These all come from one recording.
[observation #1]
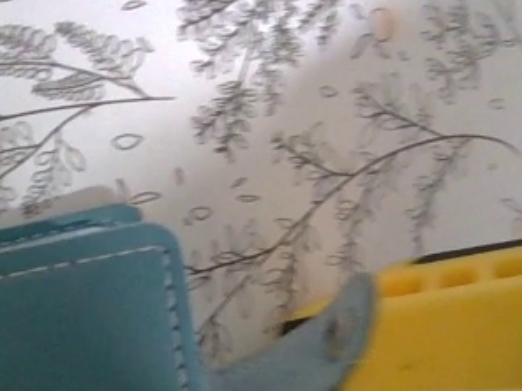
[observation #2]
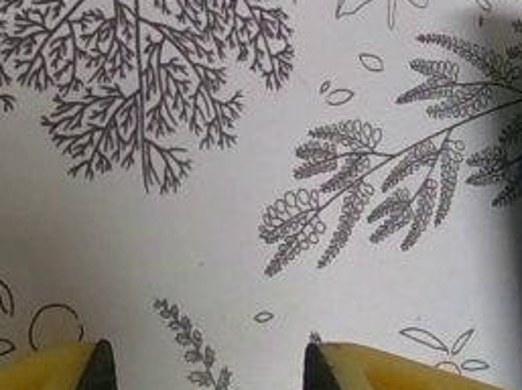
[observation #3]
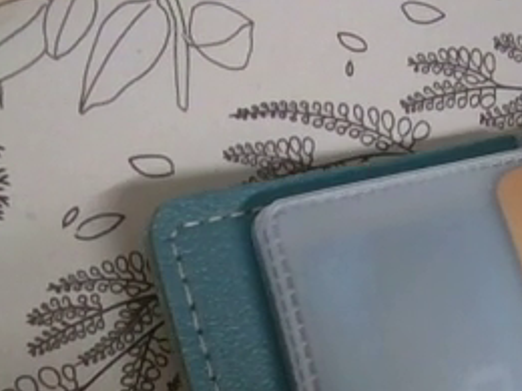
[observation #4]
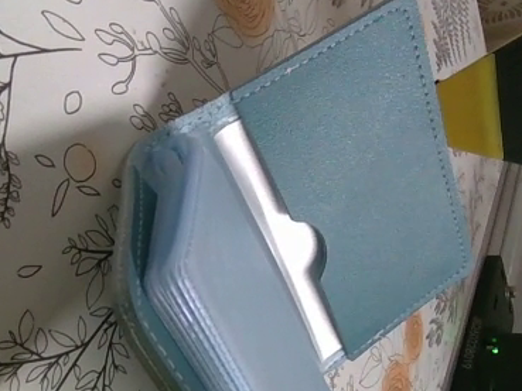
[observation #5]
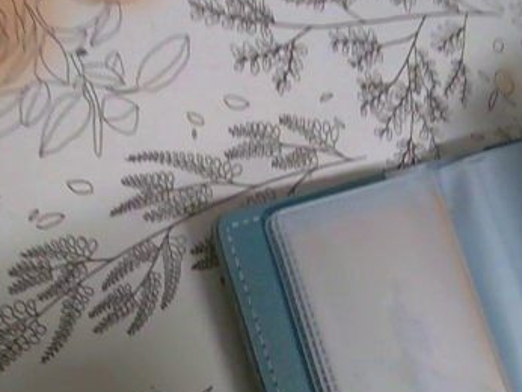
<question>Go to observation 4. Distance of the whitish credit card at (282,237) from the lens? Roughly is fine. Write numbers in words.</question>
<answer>Sixteen centimetres</answer>
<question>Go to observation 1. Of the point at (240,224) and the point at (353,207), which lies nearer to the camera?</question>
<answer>The point at (240,224)</answer>
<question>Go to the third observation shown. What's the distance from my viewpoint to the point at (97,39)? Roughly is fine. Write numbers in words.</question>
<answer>Ten centimetres</answer>
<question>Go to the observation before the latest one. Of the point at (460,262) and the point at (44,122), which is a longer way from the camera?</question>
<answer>The point at (460,262)</answer>
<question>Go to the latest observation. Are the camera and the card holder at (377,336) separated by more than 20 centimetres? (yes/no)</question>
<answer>No</answer>
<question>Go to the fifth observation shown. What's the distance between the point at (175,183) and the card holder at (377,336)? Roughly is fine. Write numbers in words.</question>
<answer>Six centimetres</answer>
